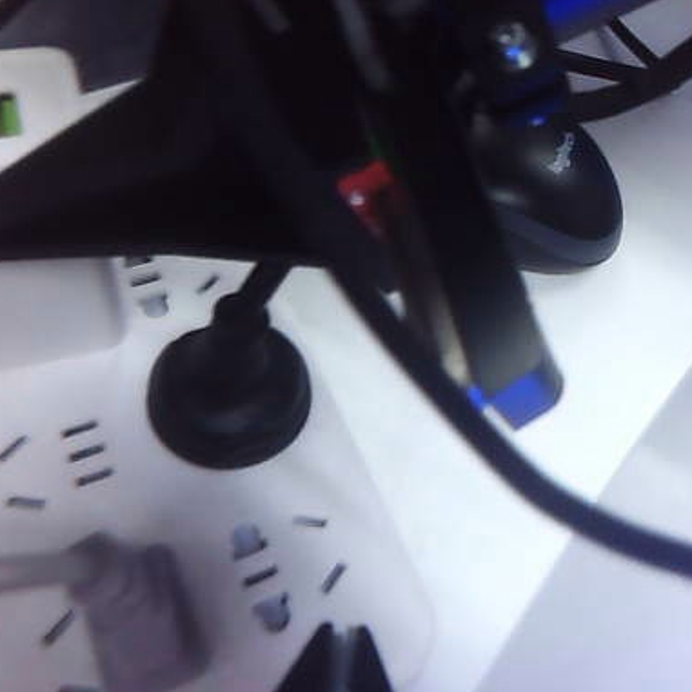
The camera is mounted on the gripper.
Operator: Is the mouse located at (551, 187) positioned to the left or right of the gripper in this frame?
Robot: Right.
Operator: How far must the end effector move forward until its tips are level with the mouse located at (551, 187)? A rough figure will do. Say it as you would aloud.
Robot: Seven inches.
